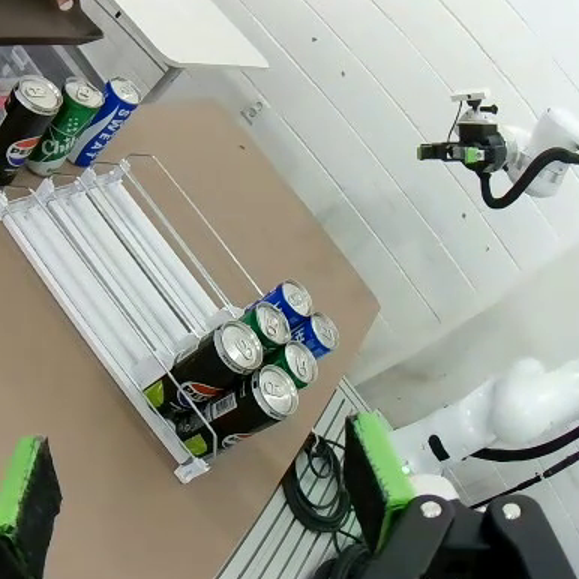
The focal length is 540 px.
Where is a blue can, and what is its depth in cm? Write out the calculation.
Pixel: (291, 297)
Edges: (276, 288), (305, 317)
Span in pixels = √((305 - 276)² + (317 - 288)²) = 41 px
Real span ≈ 4.8 cm
Depth = focal length · real span / span in pixels = 540 · 4.8 / 41 = 63.2 cm
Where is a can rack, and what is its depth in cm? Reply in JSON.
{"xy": [141, 302], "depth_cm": 66.6}
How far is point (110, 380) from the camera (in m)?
0.580
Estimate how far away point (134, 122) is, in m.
0.886
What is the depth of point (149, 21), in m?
1.208
